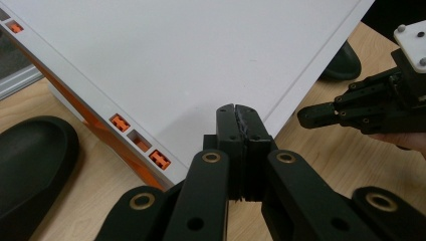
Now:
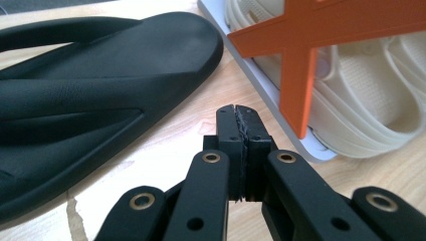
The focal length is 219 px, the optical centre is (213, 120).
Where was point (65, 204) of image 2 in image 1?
out of view
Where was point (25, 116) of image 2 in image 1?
out of view
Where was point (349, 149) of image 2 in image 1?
hidden
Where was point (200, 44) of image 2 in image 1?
[48, 152]
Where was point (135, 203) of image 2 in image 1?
on the gripper
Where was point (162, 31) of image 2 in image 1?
[3, 155]
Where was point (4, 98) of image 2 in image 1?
out of view
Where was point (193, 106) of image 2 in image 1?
[63, 210]
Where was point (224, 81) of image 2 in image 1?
[92, 169]
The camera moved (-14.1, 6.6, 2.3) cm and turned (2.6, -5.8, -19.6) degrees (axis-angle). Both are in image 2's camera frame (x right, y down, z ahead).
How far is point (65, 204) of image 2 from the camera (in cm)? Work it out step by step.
In image 1: out of view, so can't triangulate
Depth ≈ 16.3 cm
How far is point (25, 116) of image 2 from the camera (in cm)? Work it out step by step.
In image 1: out of view, so can't triangulate
Depth ≈ 13.5 cm
